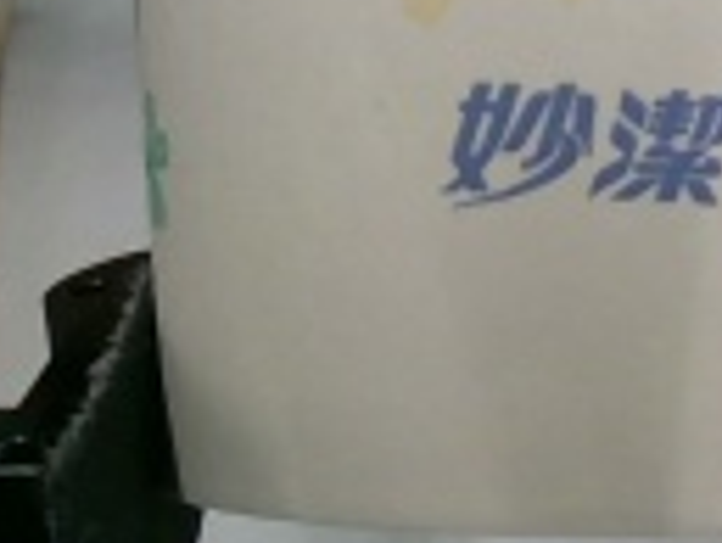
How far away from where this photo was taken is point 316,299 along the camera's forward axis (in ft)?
0.215

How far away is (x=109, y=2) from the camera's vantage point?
0.368 m

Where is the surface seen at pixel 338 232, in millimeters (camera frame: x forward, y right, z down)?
(64, -1, -2)

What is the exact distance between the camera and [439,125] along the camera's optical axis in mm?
61

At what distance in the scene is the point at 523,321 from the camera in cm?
6.3

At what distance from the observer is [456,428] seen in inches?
2.54

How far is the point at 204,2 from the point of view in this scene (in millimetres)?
67

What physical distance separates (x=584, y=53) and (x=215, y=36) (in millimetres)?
20

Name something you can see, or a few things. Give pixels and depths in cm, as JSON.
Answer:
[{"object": "cup", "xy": [556, 125], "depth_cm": 6.0}]

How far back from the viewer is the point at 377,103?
0.204ft

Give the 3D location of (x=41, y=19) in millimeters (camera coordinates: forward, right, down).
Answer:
(364, -91, -71)

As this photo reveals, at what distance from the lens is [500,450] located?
6.4 centimetres

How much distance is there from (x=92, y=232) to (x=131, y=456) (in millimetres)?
221
